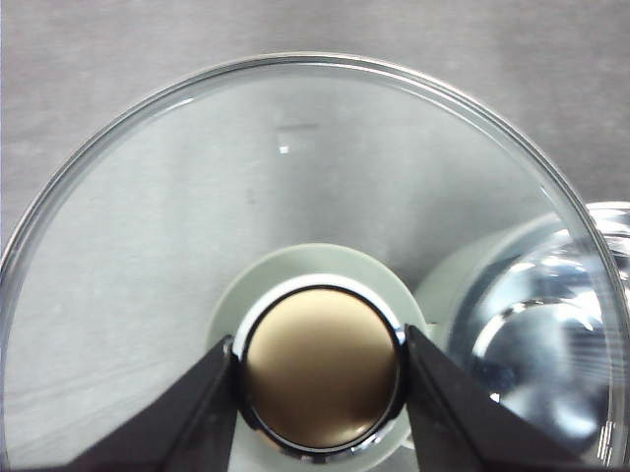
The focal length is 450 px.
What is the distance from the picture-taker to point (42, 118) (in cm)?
42.6

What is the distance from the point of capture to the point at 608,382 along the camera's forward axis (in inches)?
6.98

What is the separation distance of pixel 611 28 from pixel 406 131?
25.2 centimetres

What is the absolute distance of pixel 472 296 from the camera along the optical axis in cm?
29.0

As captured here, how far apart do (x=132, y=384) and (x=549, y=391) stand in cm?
32.8

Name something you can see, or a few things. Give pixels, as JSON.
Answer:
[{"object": "glass lid", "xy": [198, 197]}]

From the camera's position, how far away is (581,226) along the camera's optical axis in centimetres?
17.4

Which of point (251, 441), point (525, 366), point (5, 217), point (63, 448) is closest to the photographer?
point (251, 441)

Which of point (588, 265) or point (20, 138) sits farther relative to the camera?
point (20, 138)

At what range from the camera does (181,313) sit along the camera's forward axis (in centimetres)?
39.1

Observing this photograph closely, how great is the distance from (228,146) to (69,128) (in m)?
0.151

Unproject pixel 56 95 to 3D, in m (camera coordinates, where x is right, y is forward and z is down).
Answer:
(-0.261, 0.432, -0.134)

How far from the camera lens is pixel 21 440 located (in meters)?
0.364

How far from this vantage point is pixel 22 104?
1.407ft

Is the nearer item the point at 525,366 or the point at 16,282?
the point at 16,282

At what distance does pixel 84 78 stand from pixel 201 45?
0.384 feet

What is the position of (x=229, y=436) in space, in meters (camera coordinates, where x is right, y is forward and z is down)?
(-0.024, 0.109, 0.049)

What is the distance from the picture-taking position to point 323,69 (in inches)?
7.04
